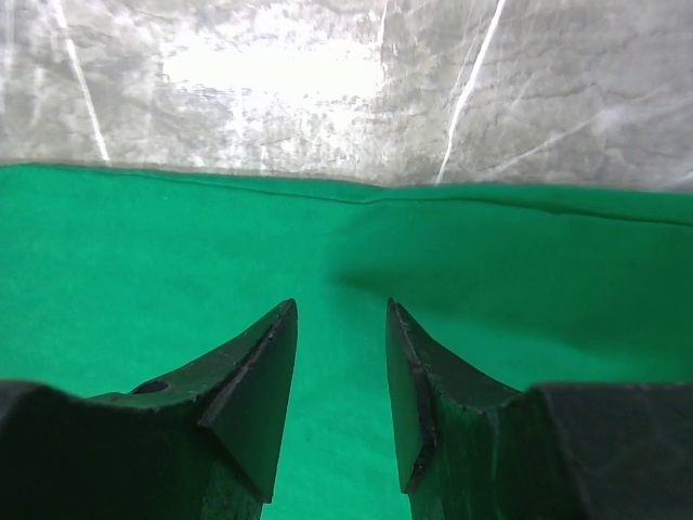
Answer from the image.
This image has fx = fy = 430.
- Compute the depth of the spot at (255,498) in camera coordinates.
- 3.6 inches
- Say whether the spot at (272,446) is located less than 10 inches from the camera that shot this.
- Yes
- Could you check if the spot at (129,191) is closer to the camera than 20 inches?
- Yes
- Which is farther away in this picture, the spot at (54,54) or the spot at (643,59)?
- The spot at (54,54)
